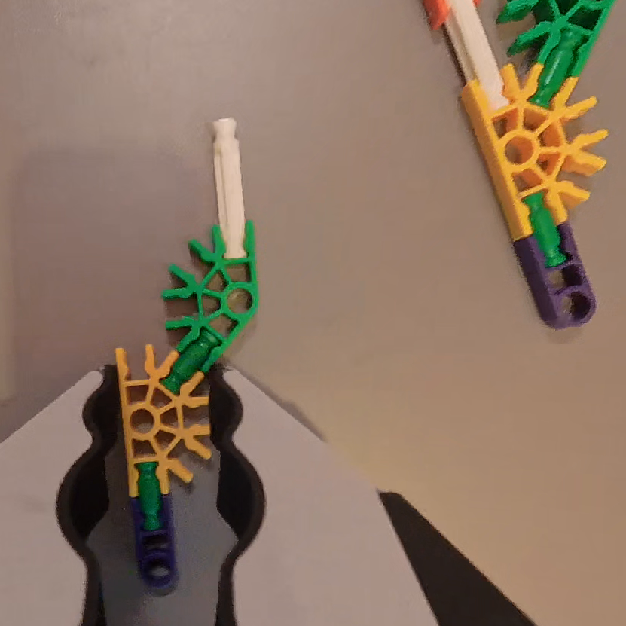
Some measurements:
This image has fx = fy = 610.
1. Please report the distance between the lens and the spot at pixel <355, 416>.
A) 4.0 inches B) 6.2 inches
B
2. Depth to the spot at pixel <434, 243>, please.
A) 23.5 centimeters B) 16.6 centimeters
B
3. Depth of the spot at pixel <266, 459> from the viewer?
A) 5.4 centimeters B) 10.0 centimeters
B
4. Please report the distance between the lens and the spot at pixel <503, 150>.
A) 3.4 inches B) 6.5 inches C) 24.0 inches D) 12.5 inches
B
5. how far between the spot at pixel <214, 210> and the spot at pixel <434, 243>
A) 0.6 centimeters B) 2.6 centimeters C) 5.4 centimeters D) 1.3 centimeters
C
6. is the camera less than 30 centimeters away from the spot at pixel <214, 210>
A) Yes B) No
A
